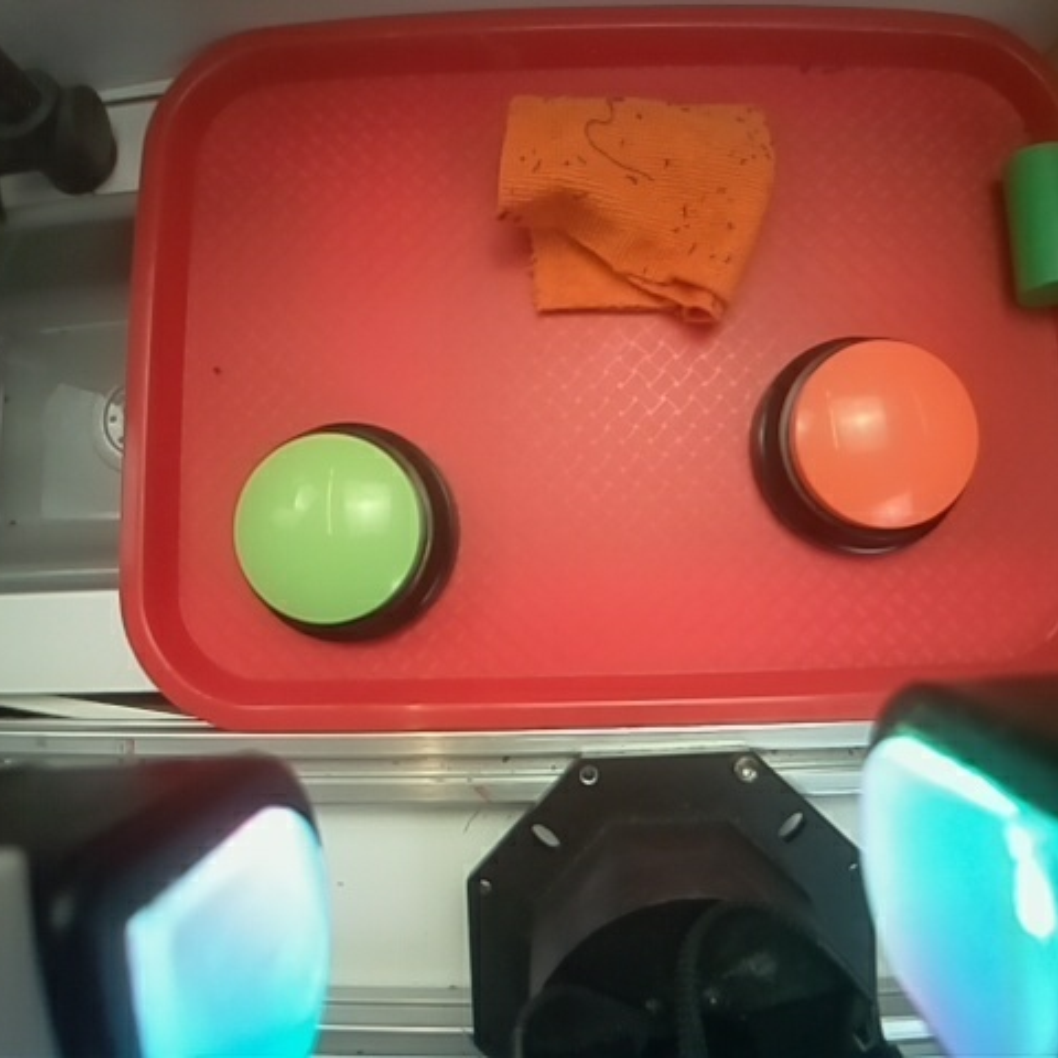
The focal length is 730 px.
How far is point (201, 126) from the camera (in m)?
0.302
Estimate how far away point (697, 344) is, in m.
0.299
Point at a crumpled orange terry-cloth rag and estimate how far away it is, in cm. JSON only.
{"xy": [640, 206], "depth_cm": 27.6}
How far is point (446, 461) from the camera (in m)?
0.294
